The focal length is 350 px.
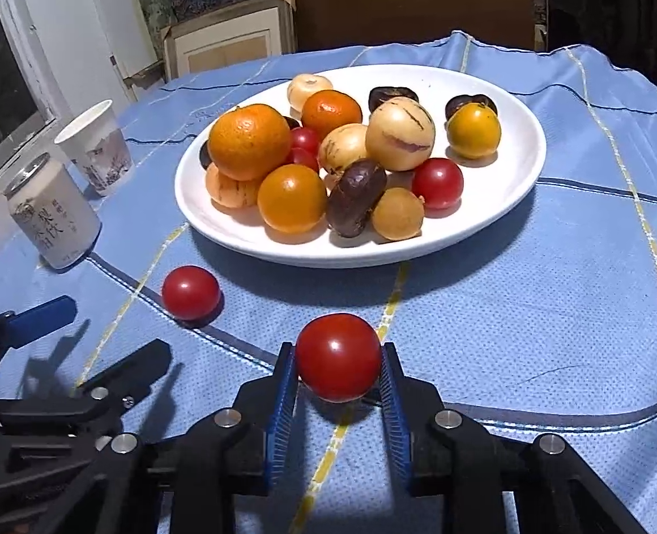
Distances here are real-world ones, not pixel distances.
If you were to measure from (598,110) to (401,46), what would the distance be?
11.60 inches

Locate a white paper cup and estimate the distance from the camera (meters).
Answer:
[98,151], 0.272 meters

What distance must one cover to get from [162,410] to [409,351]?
0.400 feet

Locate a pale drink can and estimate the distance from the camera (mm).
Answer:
[54,216], 212 mm

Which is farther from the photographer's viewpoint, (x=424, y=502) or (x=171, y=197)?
(x=171, y=197)

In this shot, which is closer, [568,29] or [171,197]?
[171,197]

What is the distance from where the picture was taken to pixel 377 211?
6.50 inches

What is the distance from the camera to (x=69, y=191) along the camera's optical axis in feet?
0.730

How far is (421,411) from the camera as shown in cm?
8.2

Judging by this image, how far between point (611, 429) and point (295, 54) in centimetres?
59.6

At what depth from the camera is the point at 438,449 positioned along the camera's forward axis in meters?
0.069

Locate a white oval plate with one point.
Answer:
(502,202)

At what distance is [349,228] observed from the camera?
17.3 centimetres

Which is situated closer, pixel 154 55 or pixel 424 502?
pixel 424 502

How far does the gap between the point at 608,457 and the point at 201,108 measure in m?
0.514

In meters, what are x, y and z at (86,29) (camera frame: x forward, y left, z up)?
(0.878, 0.965, 0.926)

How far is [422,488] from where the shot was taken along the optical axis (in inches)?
2.46

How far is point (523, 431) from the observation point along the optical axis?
0.112m

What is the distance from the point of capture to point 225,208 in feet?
0.712

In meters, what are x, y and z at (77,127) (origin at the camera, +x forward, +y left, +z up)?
(0.277, 0.268, 0.146)
